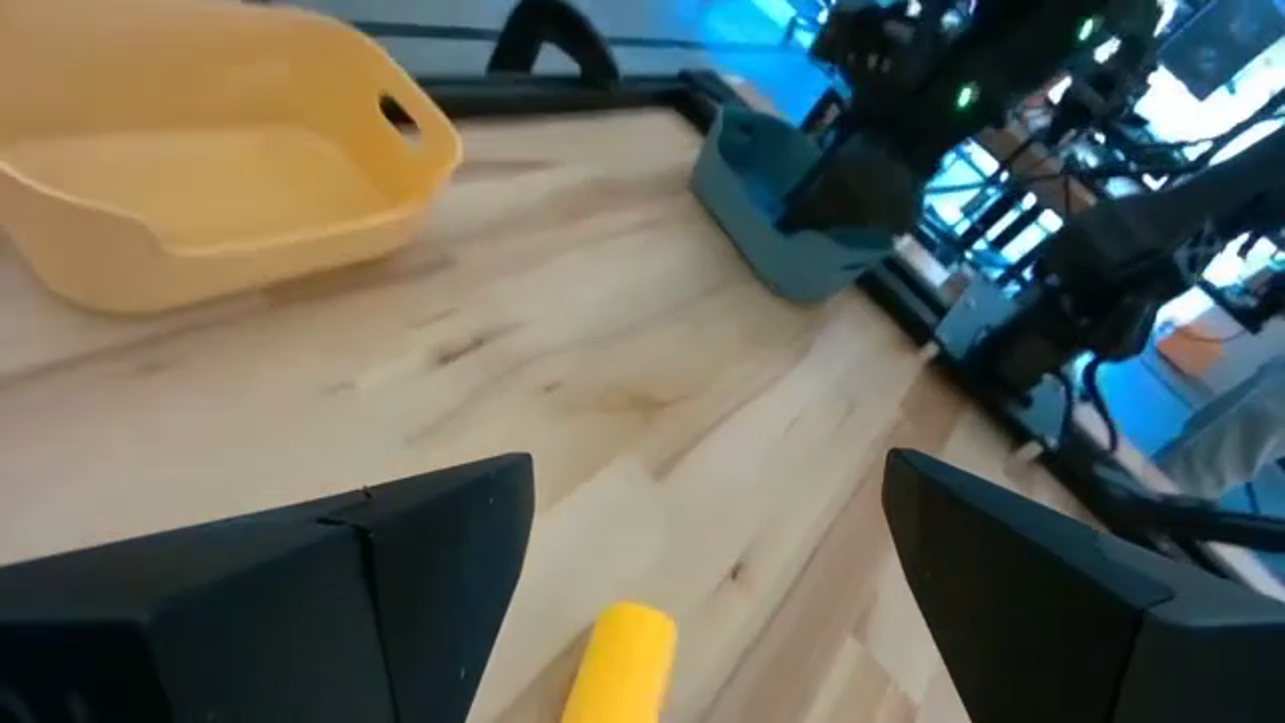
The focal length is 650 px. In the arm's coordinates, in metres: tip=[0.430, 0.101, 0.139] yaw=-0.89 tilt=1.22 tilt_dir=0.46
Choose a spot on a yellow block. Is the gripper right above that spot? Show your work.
Yellow block: at (625, 663)
Where the gripper would land: below the picture
Error right in the picture ≈ 0.048 m
Error up in the picture ≈ 0.019 m
Picture right, in the arm's axes = (cos(yaw), sin(yaw)) = (cos(-0.89), sin(-0.89)) = (0.629, -0.777)
Picture up, in the arm's axes = (-sin(yaw), cos(yaw)) = (0.777, 0.629)
Move = error right * picture right + error up * picture up = 0.048 * (0.629, -0.777) + 0.019 * (0.777, 0.629) = (0.045, -0.025) m
Goal = tip + move = (0.430, 0.101) + (0.045, -0.025) = (0.475, 0.076) m
Distance to move = sqrt(0.045^2 + (-0.025)^2) = 0.051 m
Lined up (within 0.02 m)? 0.051 >= 0.02, so no
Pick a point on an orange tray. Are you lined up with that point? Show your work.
Orange tray: at (223, 169)
Where the gripper would land: below the picture
Error right in the picture ≈ -0.146 m
Error up in the picture ≈ 0.193 m
Picture right, in the arm's axes = (cos(yaw), sin(yaw)) = (cos(-0.89), sin(-0.89)) = (0.629, -0.777)
Picture up, in the arm's axes = (-sin(yaw), cos(yaw)) = (0.777, 0.629)
Move = error right * picture right + error up * picture up = -0.146 * (0.629, -0.777) + 0.193 * (0.777, 0.629) = (0.058, 0.235) m
Goal = tip + move = (0.430, 0.101) + (0.058, 0.235) = (0.488, 0.336) m
Distance to move = sqrt(0.058^2 + 0.235^2) = 0.242 m
Lined up (within 0.02 m)? 0.242 >= 0.02, so no
